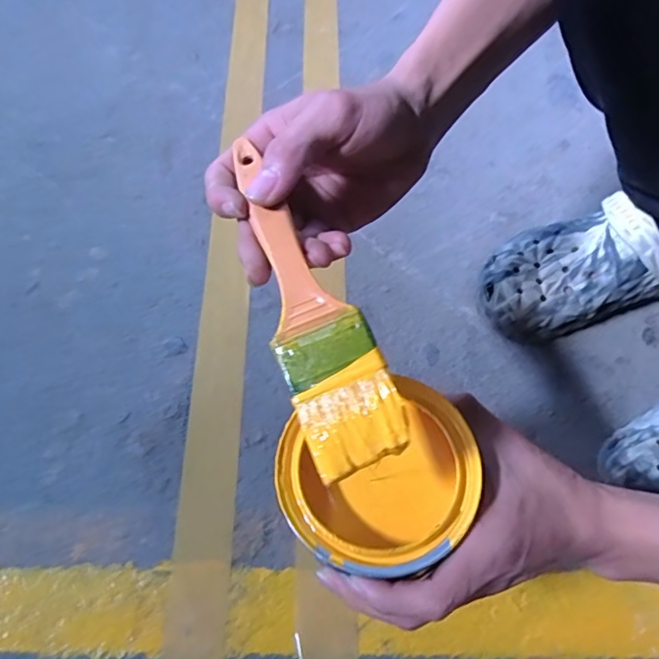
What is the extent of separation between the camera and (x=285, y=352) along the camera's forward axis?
24.0 cm

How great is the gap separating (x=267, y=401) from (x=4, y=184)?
0.401 meters

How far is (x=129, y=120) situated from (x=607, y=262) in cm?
56.2

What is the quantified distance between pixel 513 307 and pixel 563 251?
3.17 inches

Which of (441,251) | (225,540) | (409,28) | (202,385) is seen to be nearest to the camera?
(225,540)

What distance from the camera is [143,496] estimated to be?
0.428 m

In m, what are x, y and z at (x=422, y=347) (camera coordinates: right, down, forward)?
(0.090, 0.017, 0.498)

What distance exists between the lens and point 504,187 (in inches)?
23.42

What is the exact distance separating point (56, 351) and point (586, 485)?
1.496 feet

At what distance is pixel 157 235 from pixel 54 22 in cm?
41.8

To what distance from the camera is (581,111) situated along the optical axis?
25.66 inches

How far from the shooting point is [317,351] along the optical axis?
23.8 centimetres

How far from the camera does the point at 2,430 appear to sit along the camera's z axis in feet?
1.487

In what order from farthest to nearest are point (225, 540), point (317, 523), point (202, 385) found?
1. point (202, 385)
2. point (225, 540)
3. point (317, 523)

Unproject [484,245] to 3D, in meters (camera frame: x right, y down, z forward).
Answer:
(0.169, -0.091, 0.555)

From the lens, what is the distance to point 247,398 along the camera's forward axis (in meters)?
0.468

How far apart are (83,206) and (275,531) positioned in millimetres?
413

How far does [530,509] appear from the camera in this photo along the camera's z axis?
0.272m

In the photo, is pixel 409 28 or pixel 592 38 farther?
pixel 409 28

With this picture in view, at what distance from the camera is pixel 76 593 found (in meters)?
0.395

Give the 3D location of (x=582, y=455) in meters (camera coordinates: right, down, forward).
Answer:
(0.223, 0.111, 0.450)

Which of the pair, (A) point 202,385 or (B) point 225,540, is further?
(A) point 202,385
